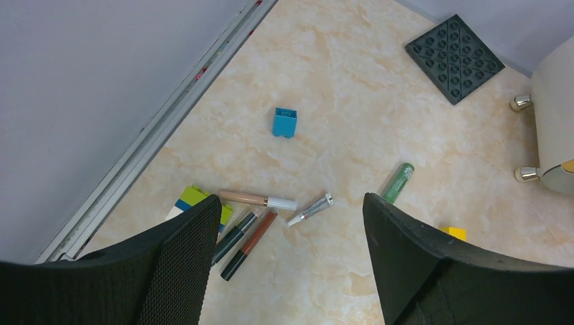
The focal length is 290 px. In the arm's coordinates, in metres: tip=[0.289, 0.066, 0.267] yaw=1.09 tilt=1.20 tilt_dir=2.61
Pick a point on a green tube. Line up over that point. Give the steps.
Green tube: pixel (393, 189)
Going straight down, the gripper lands at: (264, 237)
Offset right in the picture ~ 0.178 m
Offset up in the picture ~ 0.067 m
Picture right, in the arm's axes = (cos(yaw), sin(yaw)) = (cos(1.09), sin(1.09)) = (0.462, 0.887)
Picture up, in the arm's axes = (-sin(yaw), cos(yaw)) = (-0.887, 0.462)
Move = offset right * picture right + offset up * picture up = 0.178 * (0.462, 0.887) + 0.067 * (-0.887, 0.462) = (0.023, 0.189) m
Goal = tip + move = (0.289, 0.066) + (0.023, 0.189) = (0.312, 0.255) m
Length of the move = sqrt(0.023**2 + 0.189**2) = 0.190 m
Lined up before moving (within 0.02 m)? 0.190 >= 0.02, so no
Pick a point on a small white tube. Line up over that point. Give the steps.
Small white tube: pixel (325, 202)
Going straight down, the gripper lands at: (264, 237)
Offset right in the picture ~ 0.081 m
Offset up in the picture ~ 0.046 m
Picture right, in the arm's axes = (cos(yaw), sin(yaw)) = (cos(1.09), sin(1.09)) = (0.462, 0.887)
Picture up, in the arm's axes = (-sin(yaw), cos(yaw)) = (-0.887, 0.462)
Move = offset right * picture right + offset up * picture up = 0.081 * (0.462, 0.887) + 0.046 * (-0.887, 0.462) = (-0.003, 0.093) m
Goal = tip + move = (0.289, 0.066) + (-0.003, 0.093) = (0.286, 0.159) m
Length of the move = sqrt((-0.003)**2 + 0.093**2) = 0.093 m
Lined up before moving (within 0.02 m)? 0.093 >= 0.02, so no
